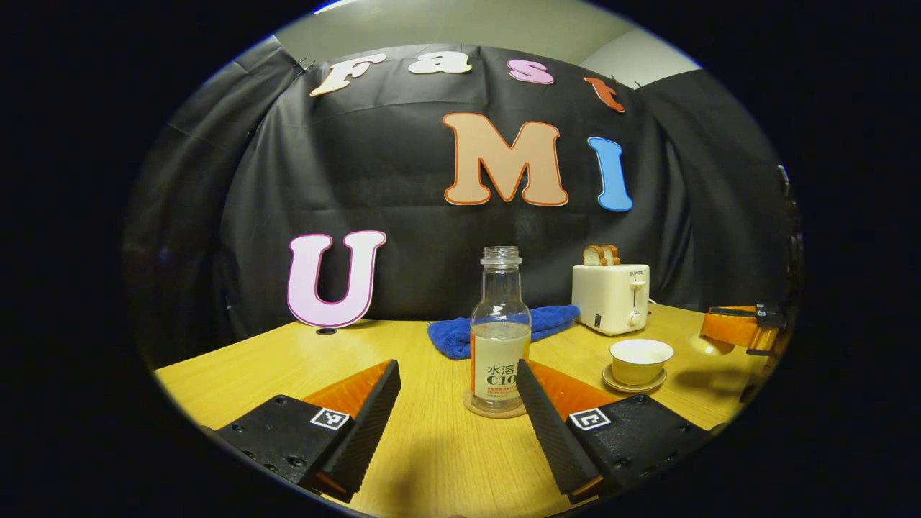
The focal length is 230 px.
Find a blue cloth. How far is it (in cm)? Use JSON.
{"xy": [551, 319], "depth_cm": 43.9}
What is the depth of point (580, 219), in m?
0.59
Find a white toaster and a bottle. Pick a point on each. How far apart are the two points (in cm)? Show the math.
White toaster: at (609, 286), depth ≈ 37.6 cm
Bottle: at (500, 319), depth ≈ 18.6 cm
Difference in the image plane ≈ 25.5 cm
Depth difference = 37.6 - 18.6 = 19.0 cm
Total distance = sqrt(difference in the image plane^2 + depth difference^2) = sqrt(25.5^2 + 19.0^2) = 31.8 cm
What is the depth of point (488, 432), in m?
0.16
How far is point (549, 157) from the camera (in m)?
0.57
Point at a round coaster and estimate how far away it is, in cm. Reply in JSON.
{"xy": [519, 411], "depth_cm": 18.2}
